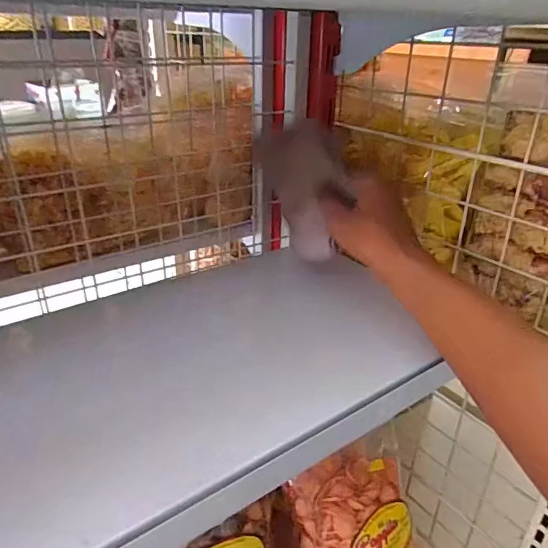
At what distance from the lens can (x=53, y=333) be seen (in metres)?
0.62

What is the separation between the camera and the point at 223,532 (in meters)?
0.54

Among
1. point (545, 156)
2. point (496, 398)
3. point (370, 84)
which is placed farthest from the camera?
point (370, 84)

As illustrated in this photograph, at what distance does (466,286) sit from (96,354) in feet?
1.63

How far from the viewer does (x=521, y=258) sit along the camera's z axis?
47.2 centimetres

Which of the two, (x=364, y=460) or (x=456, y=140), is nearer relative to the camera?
(x=456, y=140)

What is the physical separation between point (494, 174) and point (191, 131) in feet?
1.19

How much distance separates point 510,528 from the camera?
559 mm

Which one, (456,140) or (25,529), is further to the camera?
(25,529)

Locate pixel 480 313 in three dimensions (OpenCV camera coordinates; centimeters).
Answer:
(16.1, 3.0, 36.2)

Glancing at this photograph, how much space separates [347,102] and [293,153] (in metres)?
0.13

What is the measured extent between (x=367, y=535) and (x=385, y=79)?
1.749 ft

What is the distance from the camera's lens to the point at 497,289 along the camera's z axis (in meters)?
0.49

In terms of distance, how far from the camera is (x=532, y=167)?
0.43m

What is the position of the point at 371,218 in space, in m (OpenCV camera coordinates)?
(0.092, -0.052, 0.440)

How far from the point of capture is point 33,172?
1.635 feet

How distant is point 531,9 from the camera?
36.2cm

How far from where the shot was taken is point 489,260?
0.49 metres

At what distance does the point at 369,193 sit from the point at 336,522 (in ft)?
1.25

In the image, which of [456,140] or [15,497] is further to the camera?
[15,497]

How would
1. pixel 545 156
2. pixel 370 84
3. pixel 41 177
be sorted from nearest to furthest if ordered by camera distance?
pixel 545 156, pixel 41 177, pixel 370 84

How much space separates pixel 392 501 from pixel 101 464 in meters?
0.40

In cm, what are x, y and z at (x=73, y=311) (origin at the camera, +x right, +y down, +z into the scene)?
(-26.8, 5.1, 62.4)
